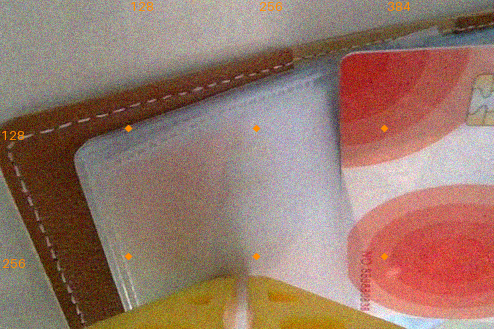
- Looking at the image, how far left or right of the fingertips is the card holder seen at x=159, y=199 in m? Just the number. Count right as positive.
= -0.015
